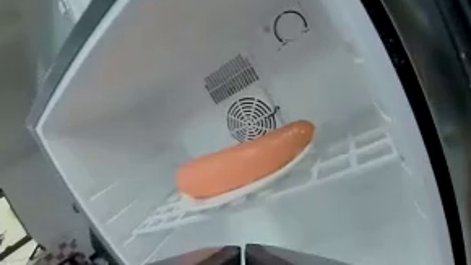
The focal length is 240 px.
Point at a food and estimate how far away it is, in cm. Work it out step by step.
Position in the image: (228, 169)
Edge pixels: (241, 143), (255, 181)
Size in pixels = √((255 − 241)² + (181 − 143)²) = 40 px
True size ≈ 4.0 cm
Distance = focal length × true size / size in pixels = 240 × 4.0 / 40 = 24.0 cm
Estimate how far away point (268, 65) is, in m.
0.35
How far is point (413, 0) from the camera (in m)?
0.07
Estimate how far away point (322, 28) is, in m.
0.30
